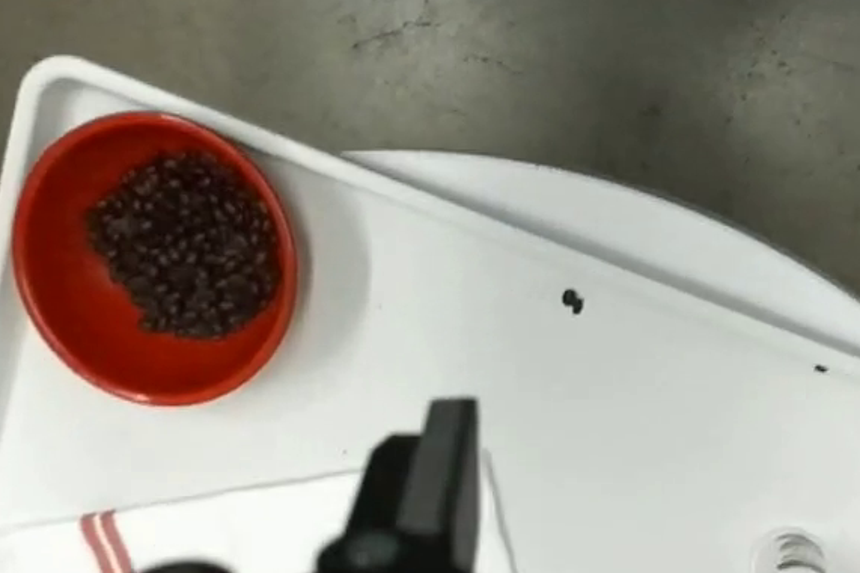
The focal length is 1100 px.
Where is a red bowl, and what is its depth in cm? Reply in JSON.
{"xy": [71, 278], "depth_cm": 65.0}
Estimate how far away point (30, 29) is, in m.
1.441
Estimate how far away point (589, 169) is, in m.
1.378
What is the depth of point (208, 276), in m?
0.645
